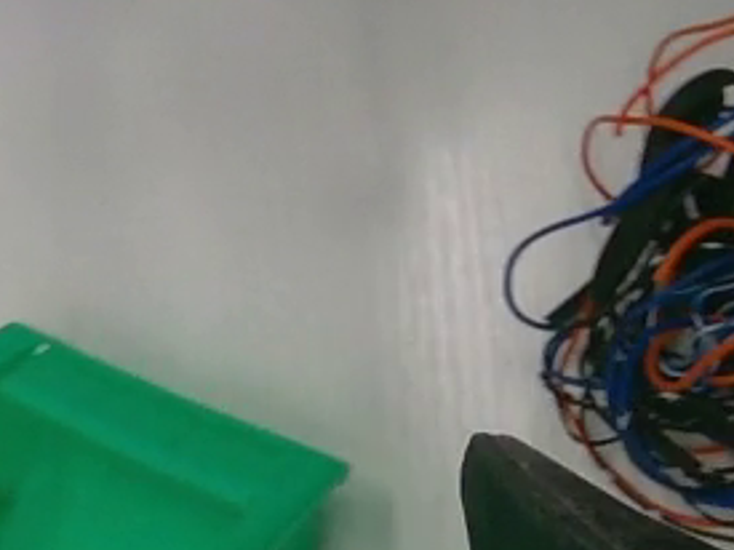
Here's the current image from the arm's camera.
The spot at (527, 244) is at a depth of 12.1 inches.
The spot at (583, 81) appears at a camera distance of 12.4 inches.
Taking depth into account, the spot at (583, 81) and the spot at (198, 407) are 5.7 inches apart.
